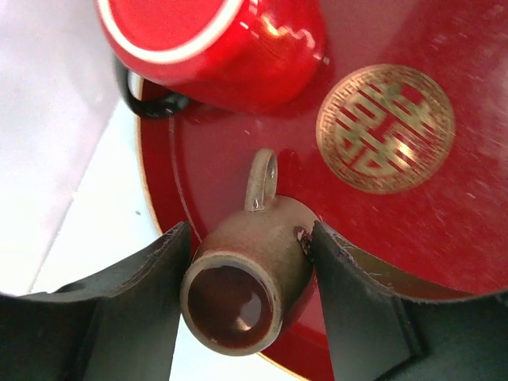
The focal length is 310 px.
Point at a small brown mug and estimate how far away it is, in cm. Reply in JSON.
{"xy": [254, 254], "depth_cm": 10.9}
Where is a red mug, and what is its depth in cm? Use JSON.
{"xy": [262, 55], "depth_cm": 12.9}
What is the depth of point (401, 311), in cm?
5.9
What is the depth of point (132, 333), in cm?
7.9
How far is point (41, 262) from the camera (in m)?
0.30
